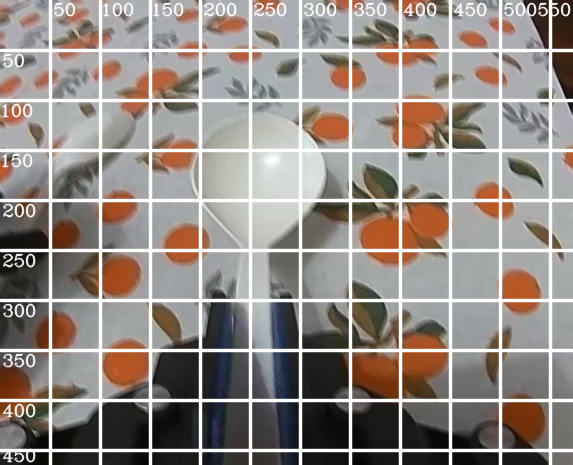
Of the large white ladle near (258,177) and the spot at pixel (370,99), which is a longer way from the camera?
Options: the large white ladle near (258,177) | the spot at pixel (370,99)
the spot at pixel (370,99)

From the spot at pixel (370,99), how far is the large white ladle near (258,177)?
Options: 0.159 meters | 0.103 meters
0.103 meters

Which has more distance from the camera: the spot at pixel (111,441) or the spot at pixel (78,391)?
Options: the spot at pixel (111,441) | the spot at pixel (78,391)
the spot at pixel (78,391)

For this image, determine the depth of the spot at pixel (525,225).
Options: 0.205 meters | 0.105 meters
0.205 meters

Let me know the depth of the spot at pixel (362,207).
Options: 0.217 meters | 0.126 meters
0.217 meters

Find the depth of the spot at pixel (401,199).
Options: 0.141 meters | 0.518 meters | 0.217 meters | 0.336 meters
0.217 meters

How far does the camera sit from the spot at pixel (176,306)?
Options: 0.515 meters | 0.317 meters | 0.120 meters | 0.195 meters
0.195 meters

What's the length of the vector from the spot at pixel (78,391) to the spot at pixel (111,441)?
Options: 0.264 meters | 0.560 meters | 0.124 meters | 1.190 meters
0.124 meters

